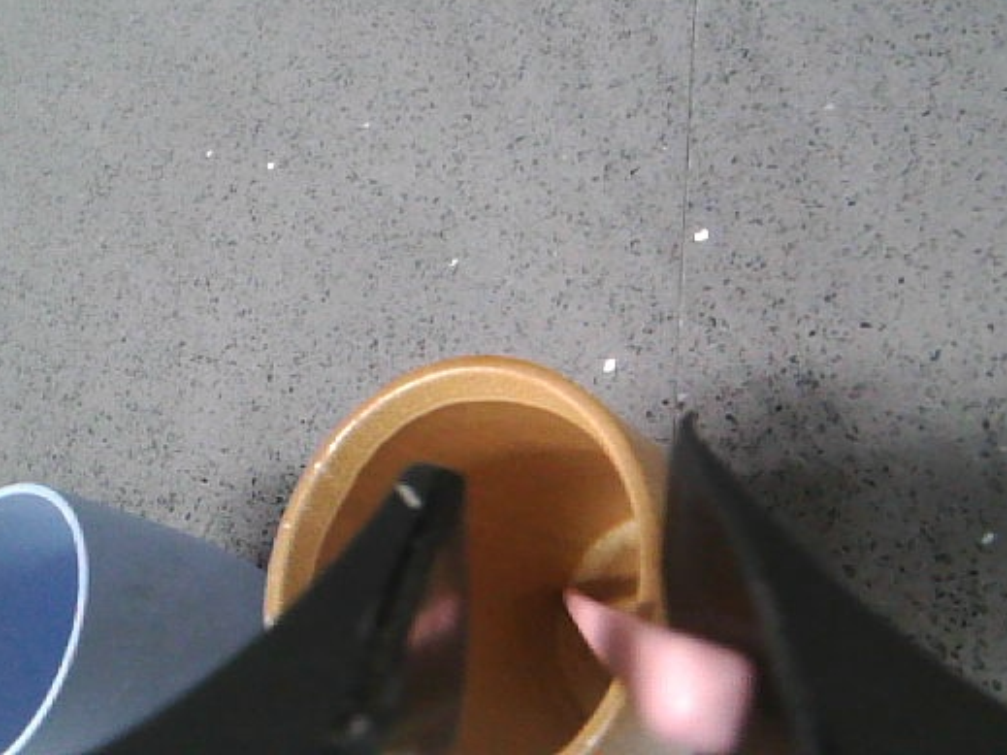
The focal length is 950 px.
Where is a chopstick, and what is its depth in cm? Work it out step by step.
Location: (654, 658)
Endpoints: (636, 715), (668, 628)
Size in pixels = √((668 − 636)² + (715 − 628)²) = 93 px
True size ≈ 1.0 cm
Depth = focal length × true size ÷ size in pixels = 950 × 1.0 ÷ 93 = 10.2 cm
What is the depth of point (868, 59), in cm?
33.1
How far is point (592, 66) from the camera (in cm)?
38.7
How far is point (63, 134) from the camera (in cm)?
54.7
